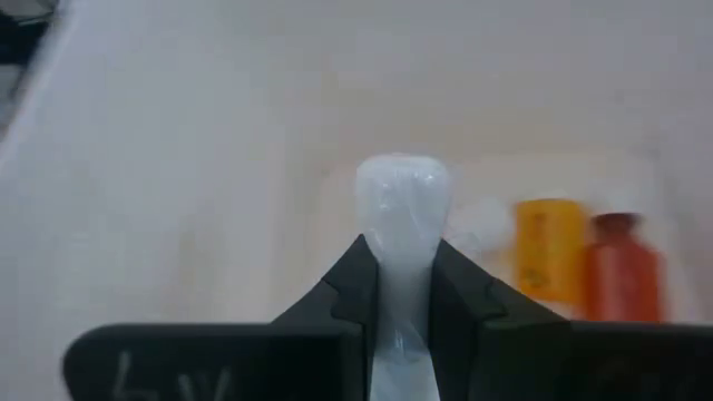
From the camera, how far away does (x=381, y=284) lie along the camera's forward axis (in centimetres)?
9.0

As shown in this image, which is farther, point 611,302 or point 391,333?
point 611,302

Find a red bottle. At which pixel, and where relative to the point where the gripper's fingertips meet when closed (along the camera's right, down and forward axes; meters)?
(624, 273), offset (0.149, 0.026, 0.104)

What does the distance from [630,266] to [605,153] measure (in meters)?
0.102

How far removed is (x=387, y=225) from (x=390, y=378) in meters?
0.040

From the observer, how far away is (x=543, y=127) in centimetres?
27.6

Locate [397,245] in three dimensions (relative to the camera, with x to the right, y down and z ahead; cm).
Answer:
(1.0, 1.1, 8.9)

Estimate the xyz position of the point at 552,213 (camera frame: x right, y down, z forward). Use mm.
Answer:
(133, 9, 243)

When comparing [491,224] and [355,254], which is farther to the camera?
[491,224]

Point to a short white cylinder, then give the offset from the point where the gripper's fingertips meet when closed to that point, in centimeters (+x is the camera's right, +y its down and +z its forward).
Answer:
(402,206), offset (0.1, -1.7, -2.1)

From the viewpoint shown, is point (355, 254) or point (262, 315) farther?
point (262, 315)

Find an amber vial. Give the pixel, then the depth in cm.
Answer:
(547, 251), 23.6 cm

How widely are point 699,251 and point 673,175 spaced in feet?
0.183

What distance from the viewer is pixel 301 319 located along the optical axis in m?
0.060

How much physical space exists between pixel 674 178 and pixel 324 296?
29.7cm

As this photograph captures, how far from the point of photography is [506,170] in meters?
0.289

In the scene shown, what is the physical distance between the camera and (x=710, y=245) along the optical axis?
230 mm

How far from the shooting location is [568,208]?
0.806 ft

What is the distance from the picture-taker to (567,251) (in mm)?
235

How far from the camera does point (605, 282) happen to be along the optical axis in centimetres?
21.5
